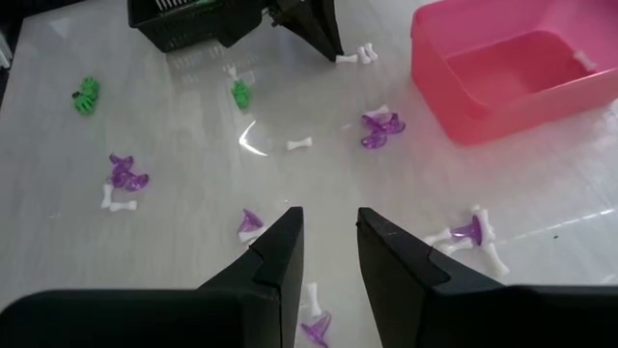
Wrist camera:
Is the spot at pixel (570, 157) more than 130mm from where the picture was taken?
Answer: Yes
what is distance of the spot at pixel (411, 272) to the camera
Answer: Roughly 66mm
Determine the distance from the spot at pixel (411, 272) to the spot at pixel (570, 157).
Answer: Roughly 292mm
